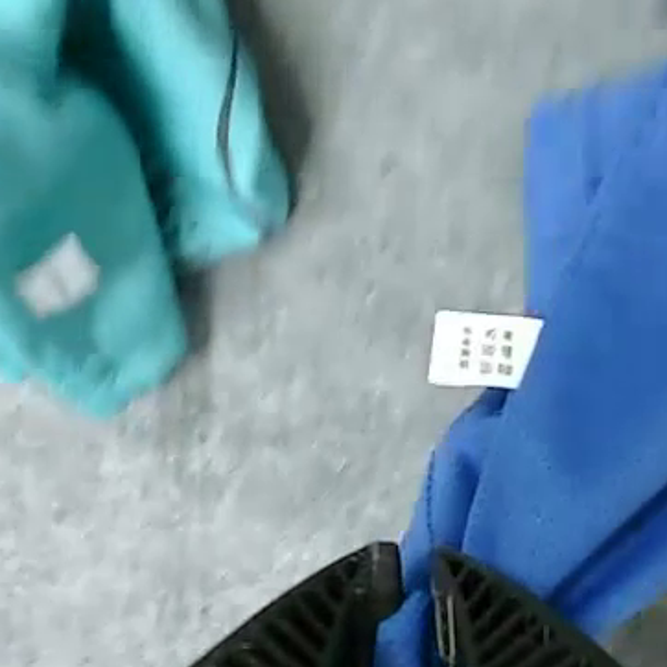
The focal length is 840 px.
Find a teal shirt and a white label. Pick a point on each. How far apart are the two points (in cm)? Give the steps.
Teal shirt: pixel (59, 183), depth ≈ 18.7 cm
White label: pixel (485, 351), depth ≈ 23.1 cm
Offset in the image plane ≈ 10.2 cm
Depth offset = 23.1 − 18.7 = 4.4 cm
Straight-line distance = √(offset in the image plane² + depth offset²) = √(10.2² + 4.4²) = 11.1 cm
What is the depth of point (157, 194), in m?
0.222
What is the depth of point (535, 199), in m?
0.208
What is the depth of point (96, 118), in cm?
18.9
